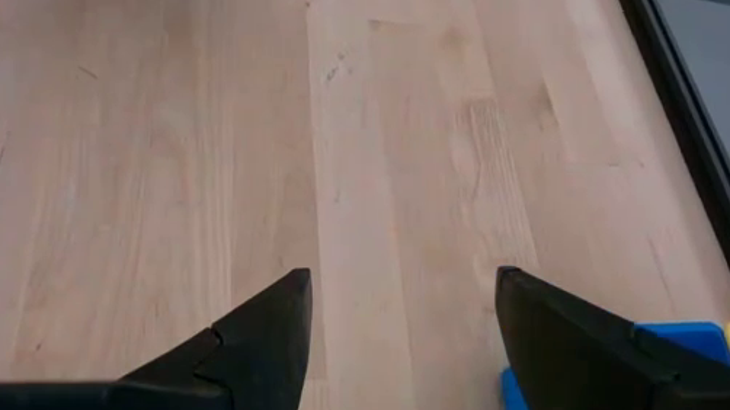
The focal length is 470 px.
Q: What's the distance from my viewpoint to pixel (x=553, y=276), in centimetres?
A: 29.6
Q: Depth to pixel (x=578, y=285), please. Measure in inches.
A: 11.7
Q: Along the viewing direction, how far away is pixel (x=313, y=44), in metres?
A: 0.324
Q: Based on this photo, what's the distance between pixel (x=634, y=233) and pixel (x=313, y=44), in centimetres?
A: 25.9
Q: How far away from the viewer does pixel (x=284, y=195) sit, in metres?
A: 0.271
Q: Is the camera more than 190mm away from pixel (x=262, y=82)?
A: yes
